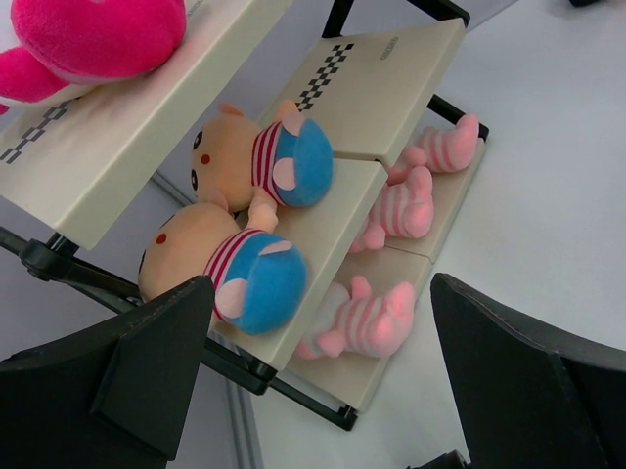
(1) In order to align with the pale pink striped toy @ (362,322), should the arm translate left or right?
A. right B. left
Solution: A
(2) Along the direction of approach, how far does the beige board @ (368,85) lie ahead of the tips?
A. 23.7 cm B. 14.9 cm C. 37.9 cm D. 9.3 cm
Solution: C
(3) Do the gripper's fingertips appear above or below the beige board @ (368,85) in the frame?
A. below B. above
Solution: A
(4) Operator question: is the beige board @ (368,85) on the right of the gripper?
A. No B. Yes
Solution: B
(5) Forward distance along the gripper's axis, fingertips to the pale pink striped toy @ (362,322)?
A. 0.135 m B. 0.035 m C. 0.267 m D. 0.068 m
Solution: A
